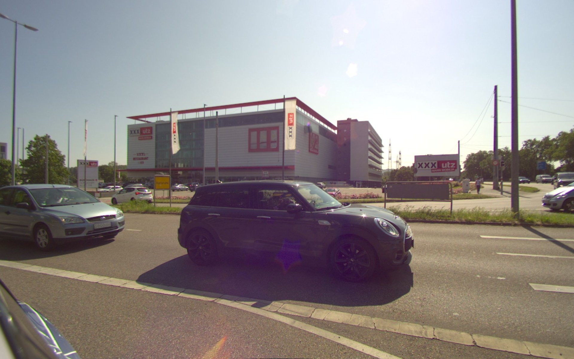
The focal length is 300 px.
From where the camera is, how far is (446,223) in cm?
892

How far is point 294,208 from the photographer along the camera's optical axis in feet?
16.3

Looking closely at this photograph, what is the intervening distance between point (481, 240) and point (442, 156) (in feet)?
196

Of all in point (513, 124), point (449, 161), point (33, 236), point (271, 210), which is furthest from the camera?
point (449, 161)

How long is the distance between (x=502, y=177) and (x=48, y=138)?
63.5 metres

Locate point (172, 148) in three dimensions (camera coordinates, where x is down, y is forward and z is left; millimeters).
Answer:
(-3725, 37666, 13887)

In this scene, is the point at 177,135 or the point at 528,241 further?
the point at 177,135

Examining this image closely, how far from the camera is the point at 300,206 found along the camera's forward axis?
512 cm

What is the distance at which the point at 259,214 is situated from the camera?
4788 millimetres

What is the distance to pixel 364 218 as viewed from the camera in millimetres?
4204

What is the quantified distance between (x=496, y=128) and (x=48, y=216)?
41.6 metres

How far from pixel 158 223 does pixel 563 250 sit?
11028 millimetres

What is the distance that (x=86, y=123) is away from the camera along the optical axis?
43962 millimetres

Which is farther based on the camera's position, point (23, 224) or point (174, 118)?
point (174, 118)

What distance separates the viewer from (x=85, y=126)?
43774 mm

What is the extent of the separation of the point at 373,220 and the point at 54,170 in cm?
6023

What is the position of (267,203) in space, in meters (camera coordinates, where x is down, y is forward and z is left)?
(0.42, 5.10, 0.26)

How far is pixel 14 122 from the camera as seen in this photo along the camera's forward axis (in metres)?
20.0

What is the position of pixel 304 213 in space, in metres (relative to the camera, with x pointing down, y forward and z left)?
(0.51, 4.48, -0.34)

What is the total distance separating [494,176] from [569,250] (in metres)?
34.9

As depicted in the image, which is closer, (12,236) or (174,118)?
(12,236)

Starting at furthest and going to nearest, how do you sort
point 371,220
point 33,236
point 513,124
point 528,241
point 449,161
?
point 449,161, point 513,124, point 33,236, point 528,241, point 371,220

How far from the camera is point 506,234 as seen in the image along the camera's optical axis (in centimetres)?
726
